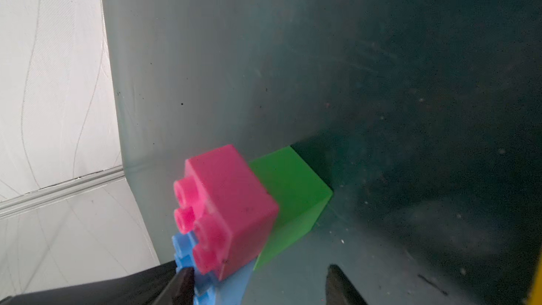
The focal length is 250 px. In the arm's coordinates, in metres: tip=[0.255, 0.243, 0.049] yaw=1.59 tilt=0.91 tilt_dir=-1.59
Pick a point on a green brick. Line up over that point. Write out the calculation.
Green brick: pixel (293, 198)
Going straight down, the gripper lands at: (328, 228)
Error right in the image: about -0.008 m
Error up in the image: about 0.019 m
Image right, in the arm's axes = (cos(yaw), sin(yaw)) = (cos(1.59), sin(1.59)) = (-0.019, 1.000)
Image up, in the arm's axes = (-sin(yaw), cos(yaw)) = (-1.000, -0.019)
Move = error right * image right + error up * image up = -0.008 * (-0.019, 1.000) + 0.019 * (-1.000, -0.019) = (-0.019, -0.008) m
Goal = tip + move = (0.255, 0.243) + (-0.019, -0.008) = (0.236, 0.235) m
Distance to move = sqrt((-0.019)^2 + (-0.008)^2) = 0.021 m
Already lined up (within 0.02 m)? 0.021 >= 0.02, so no
